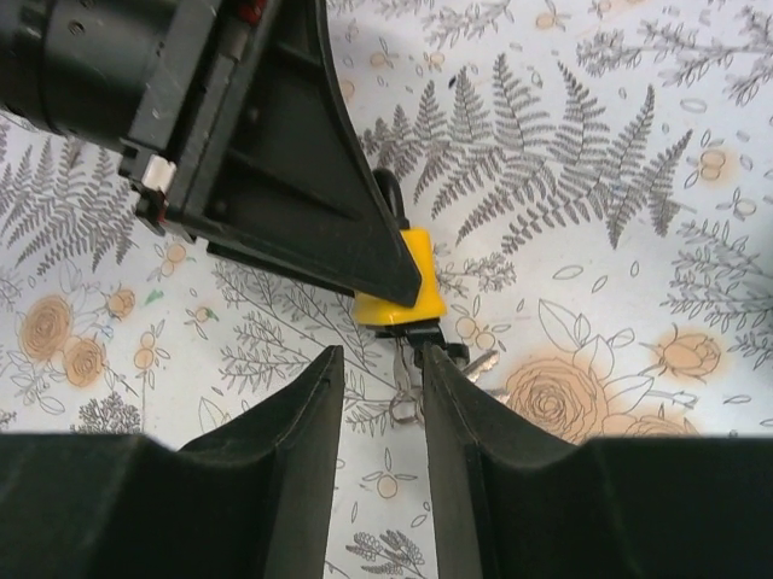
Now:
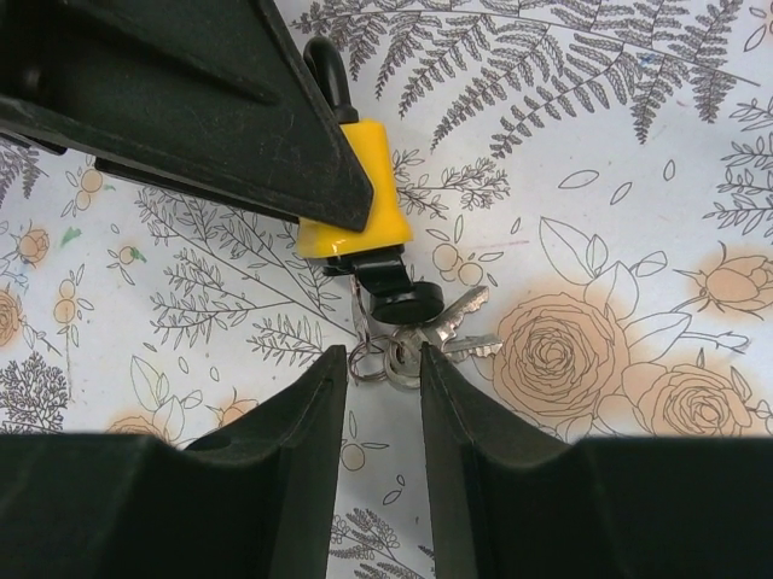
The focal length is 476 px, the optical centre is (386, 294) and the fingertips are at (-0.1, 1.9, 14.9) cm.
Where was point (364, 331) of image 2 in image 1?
[405, 384]
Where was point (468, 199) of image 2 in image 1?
[483, 283]
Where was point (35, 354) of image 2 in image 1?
[114, 393]
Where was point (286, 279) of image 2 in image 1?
[337, 339]
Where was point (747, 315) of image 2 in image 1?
[694, 379]
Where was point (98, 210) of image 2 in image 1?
[180, 277]
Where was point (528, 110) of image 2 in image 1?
[530, 219]
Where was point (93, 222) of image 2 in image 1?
[175, 286]
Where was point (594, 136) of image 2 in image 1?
[579, 241]
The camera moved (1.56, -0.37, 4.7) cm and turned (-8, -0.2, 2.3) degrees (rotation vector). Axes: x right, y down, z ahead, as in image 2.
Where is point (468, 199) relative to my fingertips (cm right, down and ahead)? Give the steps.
In image 1: (483, 283)
Lens distortion: small, but there's too little parallax to triangulate reliably
Depth by eye ~ 16.2 cm
Right of the camera = (x - centre x) * depth / focal length = (468 - 386) * 16.2 / 476 = 2.8 cm
Down from the camera = (y - centre y) * depth / focal length = (199 - 294) * 16.2 / 476 = -3.2 cm
Offset = (right, down, depth) - fingertips = (2.8, -3.2, 16.2) - (-0.1, 1.9, 14.9) = (2.9, -5.1, 1.3) cm
Between the fingers? no
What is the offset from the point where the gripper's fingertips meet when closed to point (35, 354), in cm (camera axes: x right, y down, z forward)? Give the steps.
In image 1: (114, 393)
Lens distortion: small
With the camera's turn undone = (114, 393) rotated by (8, 0.2, -2.3) degrees = (124, 336)
Disparity in x = 124 - 35 = 89 px
Pixels from centre = 124 - 386 = -262 px
Depth = (focal length * move right - pixels from centre * move ahead) / disparity = (476 * 1.56 - (-262) * 4.7) / 89 = (742.56 - (-1231.4)) / 89 = 1973.96 / 89 = 22.2 cm
Right of the camera ~ -16.6 cm
Down from the camera ~ 2.8 cm
Offset = (right, down, depth) - fingertips = (-16.6, 2.8, 22.2) - (-0.1, 1.9, 14.9) = (-16.5, 0.9, 7.3) cm
Between the fingers? no
